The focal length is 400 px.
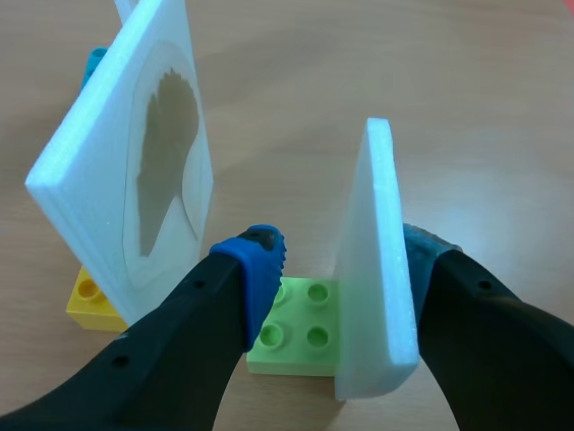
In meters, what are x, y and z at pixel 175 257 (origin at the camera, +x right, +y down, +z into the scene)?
(-0.036, 0.014, 0.132)

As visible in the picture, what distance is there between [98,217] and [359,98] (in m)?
0.19

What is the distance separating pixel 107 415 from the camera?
6.3 cm

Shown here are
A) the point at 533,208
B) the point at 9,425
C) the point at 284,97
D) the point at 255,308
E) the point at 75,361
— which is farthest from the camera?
the point at 284,97

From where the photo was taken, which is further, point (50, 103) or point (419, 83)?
point (419, 83)

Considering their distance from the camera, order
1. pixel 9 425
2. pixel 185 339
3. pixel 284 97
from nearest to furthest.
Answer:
pixel 9 425 < pixel 185 339 < pixel 284 97

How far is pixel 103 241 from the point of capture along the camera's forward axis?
81 millimetres

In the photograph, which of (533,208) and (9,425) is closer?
(9,425)

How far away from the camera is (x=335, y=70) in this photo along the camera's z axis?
0.24 m

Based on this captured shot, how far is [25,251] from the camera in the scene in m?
0.17

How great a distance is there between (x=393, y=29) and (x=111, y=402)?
28.2 centimetres

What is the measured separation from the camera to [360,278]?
94mm

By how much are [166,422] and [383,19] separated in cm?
28.4

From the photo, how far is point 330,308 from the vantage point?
0.15m

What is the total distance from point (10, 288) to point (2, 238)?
0.03 metres

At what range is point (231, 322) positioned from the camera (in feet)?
0.36

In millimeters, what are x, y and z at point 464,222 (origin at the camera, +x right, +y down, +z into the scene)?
(86, 3, 191)

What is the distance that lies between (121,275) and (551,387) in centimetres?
9.1

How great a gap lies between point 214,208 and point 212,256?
7.2 cm

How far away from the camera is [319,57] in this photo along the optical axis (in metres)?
0.25

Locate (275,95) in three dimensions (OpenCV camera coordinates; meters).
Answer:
(-0.007, -0.068, 0.230)

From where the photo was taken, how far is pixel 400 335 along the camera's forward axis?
67mm

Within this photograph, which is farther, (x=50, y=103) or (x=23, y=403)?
(x=50, y=103)
